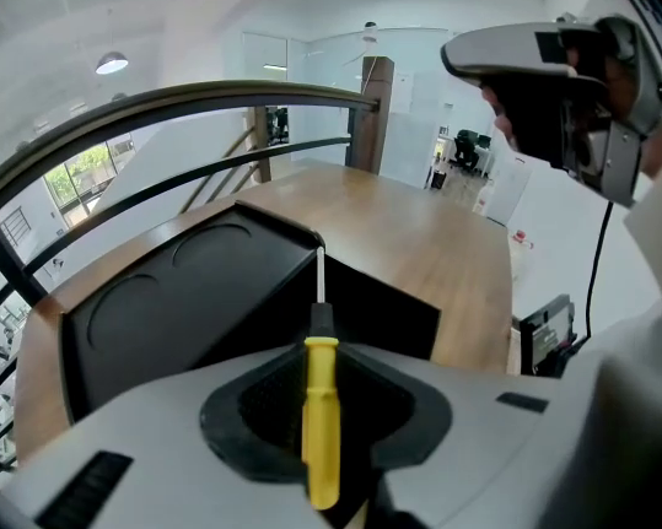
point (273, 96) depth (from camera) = 0.45 m
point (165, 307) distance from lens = 0.12 m
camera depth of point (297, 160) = 3.37 m
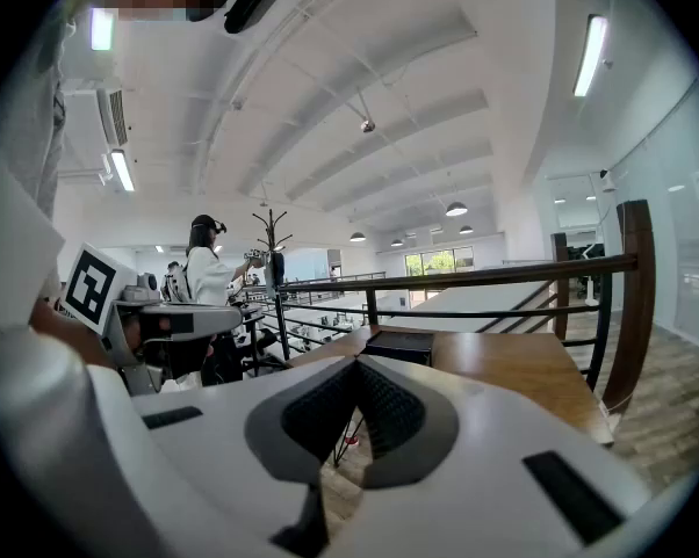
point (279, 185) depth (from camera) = 4.45 m
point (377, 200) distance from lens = 5.67 m
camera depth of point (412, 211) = 6.28 m
